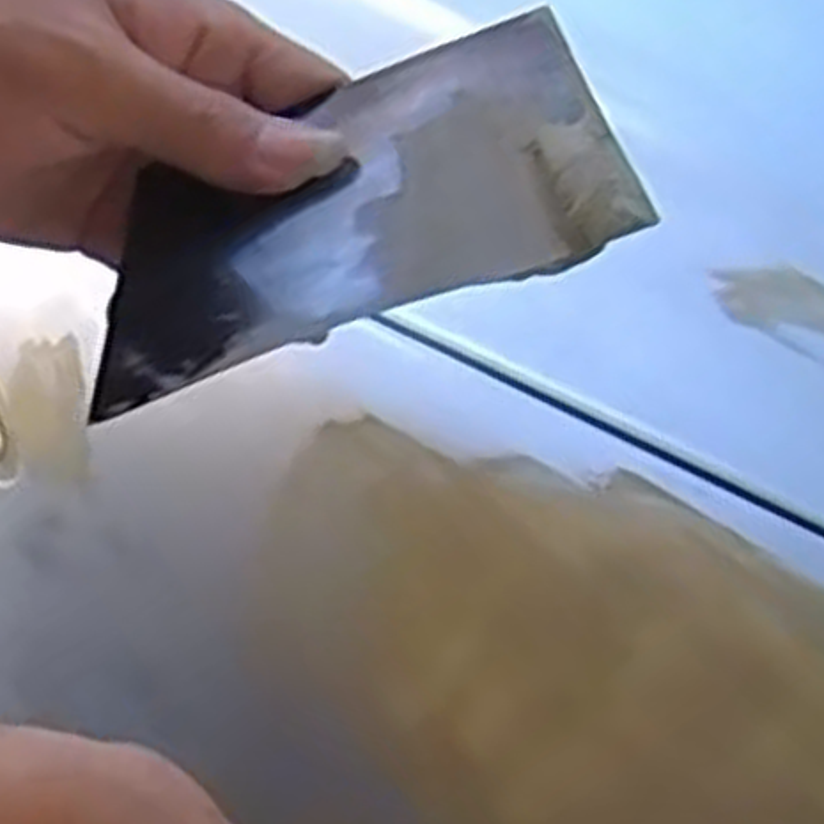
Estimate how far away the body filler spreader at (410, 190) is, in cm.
31.5
